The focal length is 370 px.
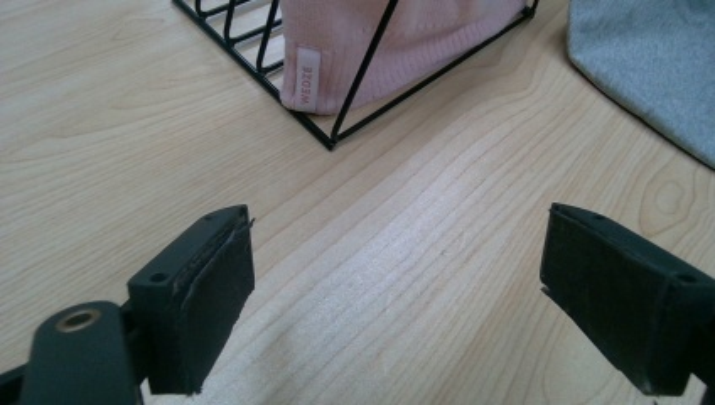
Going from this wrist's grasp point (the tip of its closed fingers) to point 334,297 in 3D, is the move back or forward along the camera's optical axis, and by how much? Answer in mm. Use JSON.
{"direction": "forward", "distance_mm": 34}

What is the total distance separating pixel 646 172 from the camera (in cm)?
19.5

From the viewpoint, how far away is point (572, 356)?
0.14 m

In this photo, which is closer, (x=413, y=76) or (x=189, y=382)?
(x=189, y=382)

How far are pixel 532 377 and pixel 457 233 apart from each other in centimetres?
6.3

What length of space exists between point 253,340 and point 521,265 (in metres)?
0.12

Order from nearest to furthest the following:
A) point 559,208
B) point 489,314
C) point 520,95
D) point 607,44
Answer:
point 559,208, point 489,314, point 520,95, point 607,44

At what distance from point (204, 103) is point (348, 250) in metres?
0.11

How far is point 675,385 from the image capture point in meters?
0.07

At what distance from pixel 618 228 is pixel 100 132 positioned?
8.36 inches

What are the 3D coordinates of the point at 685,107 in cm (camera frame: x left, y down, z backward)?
(-19.6, -5.7, -21.7)

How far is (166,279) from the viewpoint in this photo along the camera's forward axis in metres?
0.06

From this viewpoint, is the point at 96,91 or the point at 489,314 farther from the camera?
the point at 96,91

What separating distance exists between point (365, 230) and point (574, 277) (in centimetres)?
9.2

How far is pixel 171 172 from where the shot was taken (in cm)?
17.1

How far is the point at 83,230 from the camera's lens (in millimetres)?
153

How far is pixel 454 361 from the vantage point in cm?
13.9

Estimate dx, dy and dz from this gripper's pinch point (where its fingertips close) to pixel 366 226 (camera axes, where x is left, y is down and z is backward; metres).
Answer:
(0.006, 0.004, -0.051)

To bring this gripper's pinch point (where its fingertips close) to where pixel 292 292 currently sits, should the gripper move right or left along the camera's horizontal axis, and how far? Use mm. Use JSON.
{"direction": "left", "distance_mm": 36}

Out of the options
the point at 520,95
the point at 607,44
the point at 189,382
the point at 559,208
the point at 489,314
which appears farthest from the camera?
the point at 607,44

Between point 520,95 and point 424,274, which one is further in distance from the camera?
point 520,95

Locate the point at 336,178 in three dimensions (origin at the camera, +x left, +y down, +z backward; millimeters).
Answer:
(10, -12, -177)

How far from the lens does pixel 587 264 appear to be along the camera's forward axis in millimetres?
81

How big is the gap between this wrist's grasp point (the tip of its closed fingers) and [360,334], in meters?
0.05

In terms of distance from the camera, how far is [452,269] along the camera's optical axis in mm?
158

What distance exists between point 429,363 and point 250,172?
11.4 centimetres

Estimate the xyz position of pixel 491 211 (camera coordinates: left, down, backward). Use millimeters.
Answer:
(-64, 4, -174)
